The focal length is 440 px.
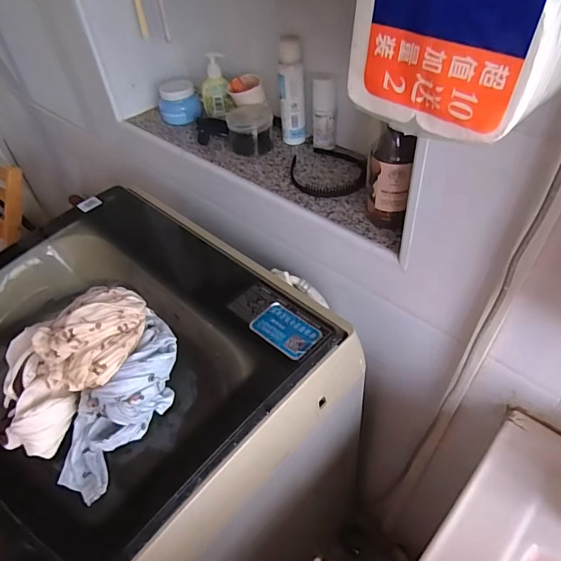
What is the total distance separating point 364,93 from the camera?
1.001 ft

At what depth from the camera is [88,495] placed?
44.6 cm

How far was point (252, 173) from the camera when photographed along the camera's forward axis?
76.5 cm

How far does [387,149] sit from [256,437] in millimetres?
389

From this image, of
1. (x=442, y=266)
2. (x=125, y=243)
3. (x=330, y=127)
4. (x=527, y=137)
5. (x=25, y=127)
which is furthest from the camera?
(x=25, y=127)

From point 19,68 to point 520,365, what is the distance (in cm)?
191.7

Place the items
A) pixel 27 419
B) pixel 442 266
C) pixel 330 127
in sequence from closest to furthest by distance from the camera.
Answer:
pixel 27 419
pixel 442 266
pixel 330 127

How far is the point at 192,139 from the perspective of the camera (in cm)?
86.5

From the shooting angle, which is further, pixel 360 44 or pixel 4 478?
pixel 4 478

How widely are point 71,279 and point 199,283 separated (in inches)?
19.35

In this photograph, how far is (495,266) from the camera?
0.48m

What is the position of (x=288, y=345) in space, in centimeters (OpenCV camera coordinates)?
(0.9, 8.0, 53.9)

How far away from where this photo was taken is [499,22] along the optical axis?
0.750 ft

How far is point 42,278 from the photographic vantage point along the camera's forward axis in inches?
29.69

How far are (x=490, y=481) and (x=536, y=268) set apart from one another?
0.28 metres

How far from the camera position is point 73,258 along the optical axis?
2.485 feet

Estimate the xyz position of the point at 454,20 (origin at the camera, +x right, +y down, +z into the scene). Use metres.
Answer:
(0.096, -0.143, 0.242)

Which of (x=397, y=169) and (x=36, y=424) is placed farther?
(x=397, y=169)

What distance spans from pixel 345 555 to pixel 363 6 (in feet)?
4.21

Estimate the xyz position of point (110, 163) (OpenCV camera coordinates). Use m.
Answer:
(-0.755, -0.520, 1.952)

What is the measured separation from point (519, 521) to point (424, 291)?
0.29 metres

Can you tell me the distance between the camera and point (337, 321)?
1.875 ft

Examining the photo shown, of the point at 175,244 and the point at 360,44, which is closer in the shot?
the point at 360,44
